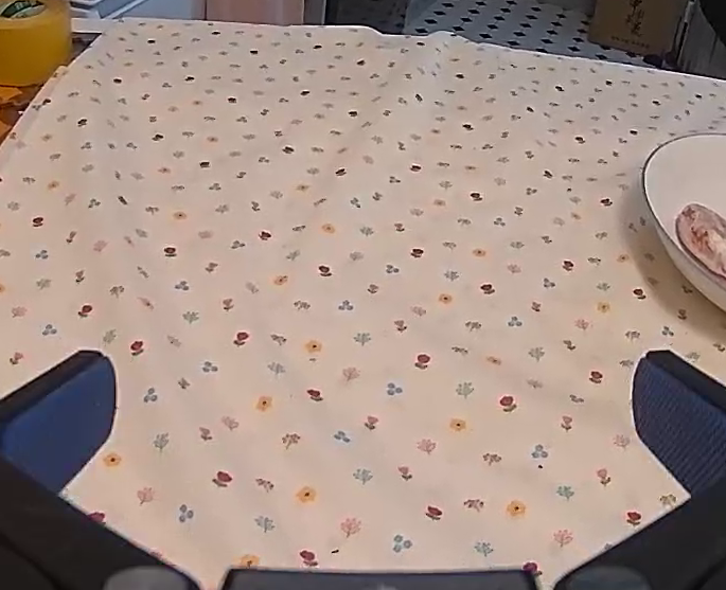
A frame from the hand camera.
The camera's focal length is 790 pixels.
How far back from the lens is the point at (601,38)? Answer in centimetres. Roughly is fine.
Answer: 254 centimetres
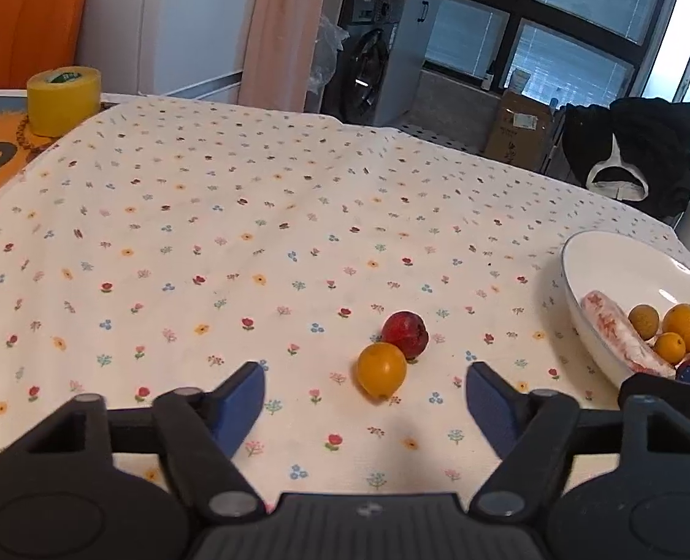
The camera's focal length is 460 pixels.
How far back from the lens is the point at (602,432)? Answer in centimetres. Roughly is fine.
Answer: 8 centimetres
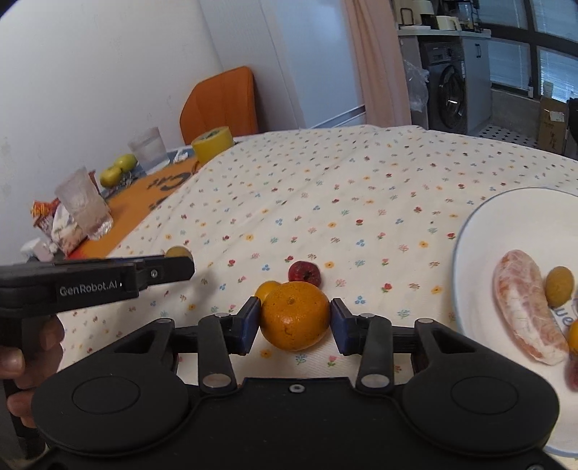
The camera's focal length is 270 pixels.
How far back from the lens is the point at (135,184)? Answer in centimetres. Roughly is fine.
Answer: 57 centimetres
